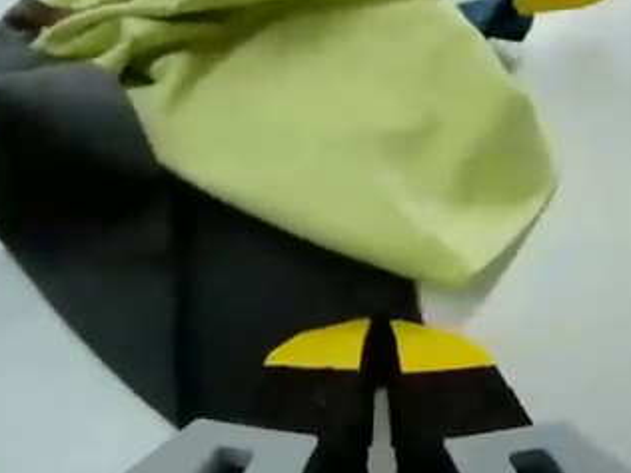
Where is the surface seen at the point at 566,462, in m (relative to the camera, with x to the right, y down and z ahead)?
(0.039, 0.041, 0.055)

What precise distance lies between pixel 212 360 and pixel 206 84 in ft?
0.419

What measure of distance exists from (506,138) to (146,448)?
16.7 centimetres

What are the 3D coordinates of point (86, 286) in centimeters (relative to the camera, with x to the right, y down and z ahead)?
(-8.4, 2.2, 14.0)

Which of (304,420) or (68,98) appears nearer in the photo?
(304,420)

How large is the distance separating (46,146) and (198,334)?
8.9cm

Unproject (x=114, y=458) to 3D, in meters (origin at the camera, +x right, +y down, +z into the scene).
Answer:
(-0.066, 0.075, 0.114)

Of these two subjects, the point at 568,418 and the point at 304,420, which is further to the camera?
the point at 568,418

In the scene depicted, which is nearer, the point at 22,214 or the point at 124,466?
the point at 124,466

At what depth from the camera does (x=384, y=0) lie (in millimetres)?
185

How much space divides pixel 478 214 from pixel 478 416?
0.279 ft

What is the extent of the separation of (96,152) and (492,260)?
0.475 feet

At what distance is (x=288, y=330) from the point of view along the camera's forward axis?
13.4 cm

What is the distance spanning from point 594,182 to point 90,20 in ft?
0.928

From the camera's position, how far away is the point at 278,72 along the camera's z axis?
187 millimetres

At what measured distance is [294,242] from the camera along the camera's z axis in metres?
0.151

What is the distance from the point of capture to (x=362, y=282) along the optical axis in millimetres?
142

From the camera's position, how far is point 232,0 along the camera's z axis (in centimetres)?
18.7

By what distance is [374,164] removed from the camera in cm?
15.4

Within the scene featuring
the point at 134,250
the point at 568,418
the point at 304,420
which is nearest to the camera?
the point at 304,420

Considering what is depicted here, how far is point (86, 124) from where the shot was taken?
5.52 inches

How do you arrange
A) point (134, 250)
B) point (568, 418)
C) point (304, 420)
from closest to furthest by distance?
point (304, 420) → point (568, 418) → point (134, 250)

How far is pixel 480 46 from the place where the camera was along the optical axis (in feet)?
0.510
